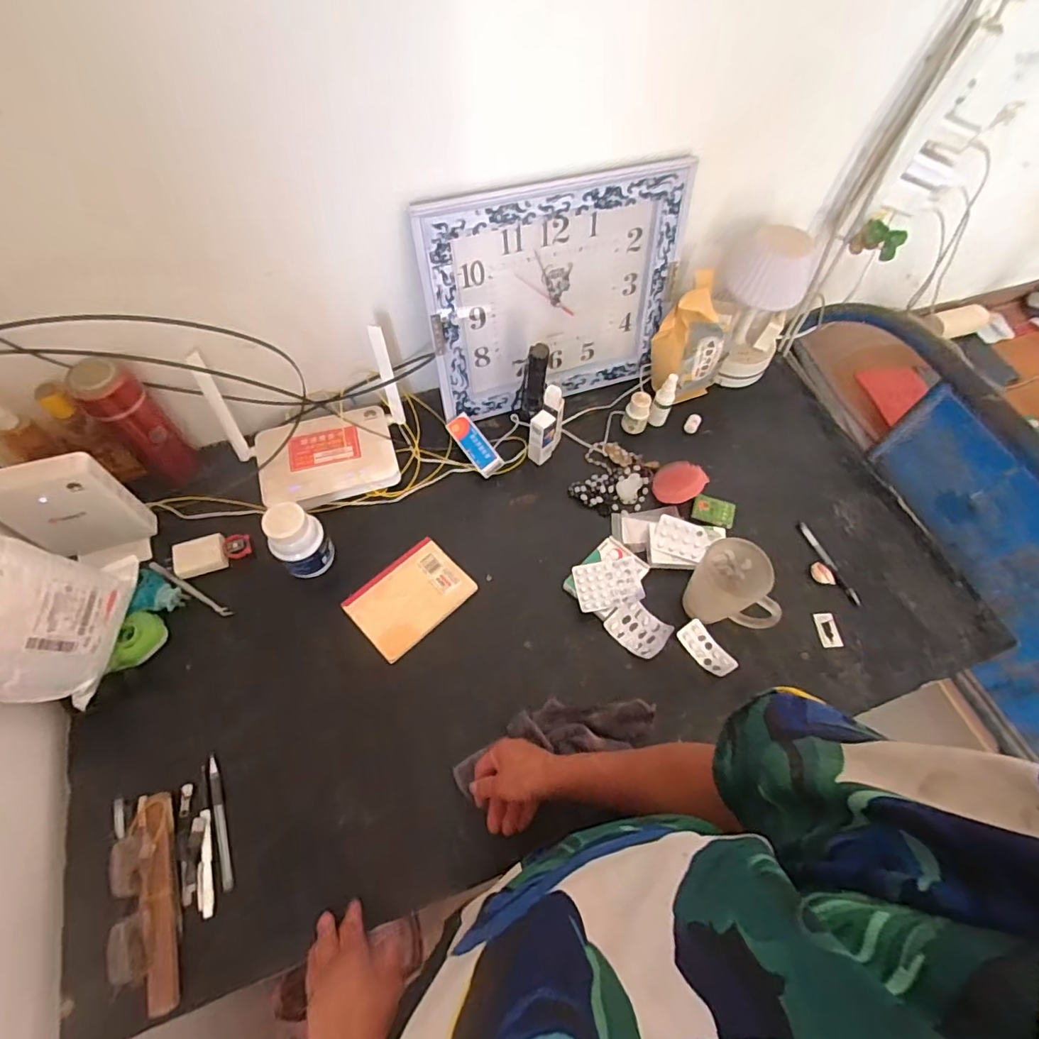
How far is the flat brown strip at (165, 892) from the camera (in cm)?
53.4
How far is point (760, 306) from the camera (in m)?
0.767
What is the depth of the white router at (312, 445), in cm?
73.5
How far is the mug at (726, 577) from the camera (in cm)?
66.1
